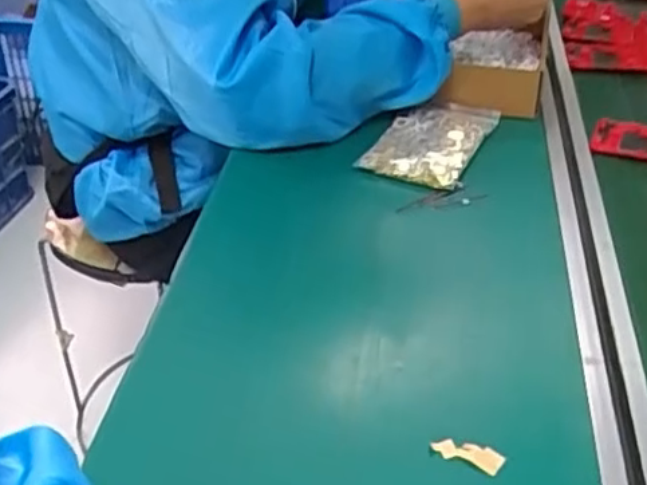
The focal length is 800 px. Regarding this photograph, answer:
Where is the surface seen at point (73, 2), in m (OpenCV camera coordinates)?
(-0.270, -0.260, 0.865)

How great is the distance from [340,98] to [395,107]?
0.340 ft

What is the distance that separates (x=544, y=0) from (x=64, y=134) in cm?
58.2

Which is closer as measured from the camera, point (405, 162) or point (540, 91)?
point (405, 162)

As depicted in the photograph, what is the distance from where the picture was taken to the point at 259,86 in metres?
0.726

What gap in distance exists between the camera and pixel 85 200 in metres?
0.989

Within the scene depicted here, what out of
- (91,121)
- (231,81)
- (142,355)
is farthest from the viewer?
(142,355)

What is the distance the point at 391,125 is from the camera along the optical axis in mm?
801

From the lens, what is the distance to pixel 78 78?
906 mm

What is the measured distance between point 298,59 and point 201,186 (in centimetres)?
32.2

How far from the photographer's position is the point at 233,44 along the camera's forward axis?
29.17 inches

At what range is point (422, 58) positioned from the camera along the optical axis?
0.781 meters

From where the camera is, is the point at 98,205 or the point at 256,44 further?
the point at 98,205

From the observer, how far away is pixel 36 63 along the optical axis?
941mm

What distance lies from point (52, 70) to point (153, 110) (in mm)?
132

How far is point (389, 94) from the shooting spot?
799 millimetres

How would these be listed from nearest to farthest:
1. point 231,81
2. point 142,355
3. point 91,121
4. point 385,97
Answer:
point 231,81 → point 385,97 → point 91,121 → point 142,355

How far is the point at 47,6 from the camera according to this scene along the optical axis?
90.6cm

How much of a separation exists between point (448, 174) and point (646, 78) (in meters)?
0.379

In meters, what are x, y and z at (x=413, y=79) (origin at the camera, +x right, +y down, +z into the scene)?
(0.090, -0.163, 0.793)

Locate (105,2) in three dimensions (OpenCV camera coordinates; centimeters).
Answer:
(-21.8, -24.1, 80.2)

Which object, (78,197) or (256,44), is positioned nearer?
(256,44)

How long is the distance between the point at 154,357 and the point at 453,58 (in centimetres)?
65.5
